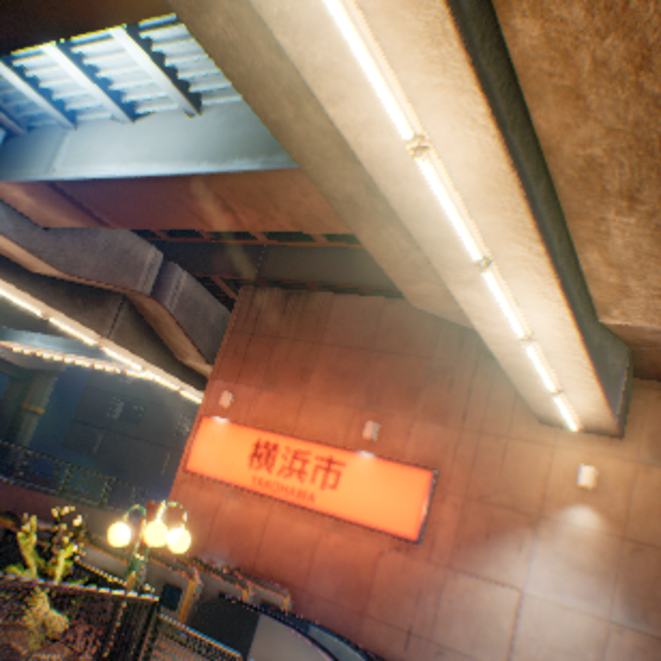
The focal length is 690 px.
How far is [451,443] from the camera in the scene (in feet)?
53.0

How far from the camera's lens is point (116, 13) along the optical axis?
822 centimetres

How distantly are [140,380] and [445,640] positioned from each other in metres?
44.3

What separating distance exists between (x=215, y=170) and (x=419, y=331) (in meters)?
7.73

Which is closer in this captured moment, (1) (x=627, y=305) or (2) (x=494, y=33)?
(2) (x=494, y=33)

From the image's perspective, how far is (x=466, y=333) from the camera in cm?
1704

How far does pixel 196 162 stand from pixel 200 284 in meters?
10.6

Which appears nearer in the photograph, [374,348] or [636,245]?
[636,245]

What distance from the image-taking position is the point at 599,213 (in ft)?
27.6

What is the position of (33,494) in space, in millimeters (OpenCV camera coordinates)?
(-10804, 5951, 23483)

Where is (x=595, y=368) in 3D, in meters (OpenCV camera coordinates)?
(4.01, 0.57, 11.66)

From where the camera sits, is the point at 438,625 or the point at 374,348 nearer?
the point at 438,625

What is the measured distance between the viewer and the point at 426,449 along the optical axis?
16330mm

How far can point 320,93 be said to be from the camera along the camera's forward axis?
6408 mm

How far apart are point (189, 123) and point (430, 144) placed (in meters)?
6.96

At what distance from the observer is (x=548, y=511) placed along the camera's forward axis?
14.8 m

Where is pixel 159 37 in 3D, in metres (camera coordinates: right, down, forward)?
(-2.87, -4.89, 11.06)

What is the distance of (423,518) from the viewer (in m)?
15.6

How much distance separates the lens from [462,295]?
1004cm

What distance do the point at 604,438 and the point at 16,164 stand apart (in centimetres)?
1382

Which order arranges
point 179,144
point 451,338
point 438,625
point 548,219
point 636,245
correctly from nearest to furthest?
point 548,219 → point 636,245 → point 179,144 → point 438,625 → point 451,338

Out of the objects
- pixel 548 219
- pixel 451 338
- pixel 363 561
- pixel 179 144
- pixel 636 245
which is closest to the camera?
pixel 548 219

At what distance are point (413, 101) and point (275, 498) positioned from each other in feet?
41.7
